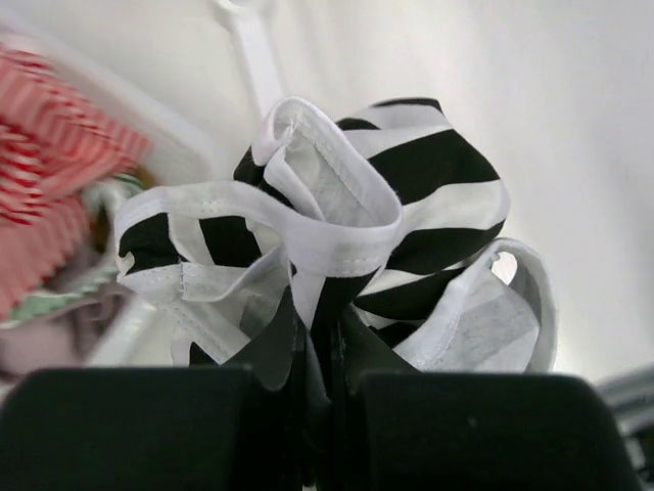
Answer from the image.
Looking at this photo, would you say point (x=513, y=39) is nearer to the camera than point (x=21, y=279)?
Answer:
No.
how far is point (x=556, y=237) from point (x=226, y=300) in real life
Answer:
369 mm.
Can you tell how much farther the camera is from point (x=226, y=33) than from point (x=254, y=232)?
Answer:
281 mm.
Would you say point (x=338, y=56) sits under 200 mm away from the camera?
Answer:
No.
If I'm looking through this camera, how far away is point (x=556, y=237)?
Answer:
392 mm.
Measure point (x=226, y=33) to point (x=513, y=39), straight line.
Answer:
306 mm.
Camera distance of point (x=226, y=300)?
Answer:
132 mm.
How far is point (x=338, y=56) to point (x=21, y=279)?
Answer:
340 mm.
